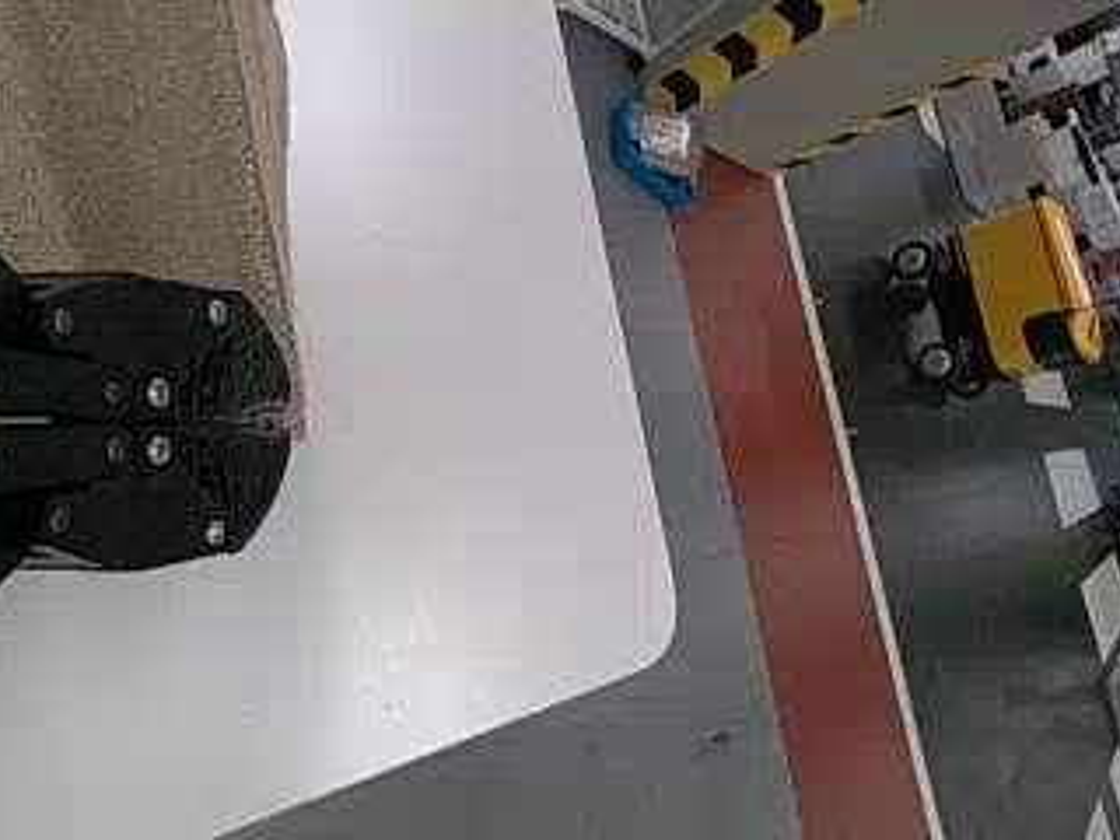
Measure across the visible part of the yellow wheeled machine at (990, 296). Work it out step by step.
Real span ≈ 71.9 cm
Edge pixels: (969, 230), (1017, 376)
Span in the image = √((1017 − 969)² + (376 − 230)²) = 154 px
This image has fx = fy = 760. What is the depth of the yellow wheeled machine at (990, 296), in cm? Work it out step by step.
Distance = focal length × real span / span in the image = 760 × 71.9 / 154 = 354.8 cm
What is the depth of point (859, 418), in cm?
304.6
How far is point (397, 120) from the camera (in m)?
0.377
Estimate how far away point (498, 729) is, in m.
1.341
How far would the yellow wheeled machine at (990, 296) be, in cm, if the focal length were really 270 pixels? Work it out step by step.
Distance = focal length × real span / span in the image = 270 × 71.9 / 154 = 126.1 cm
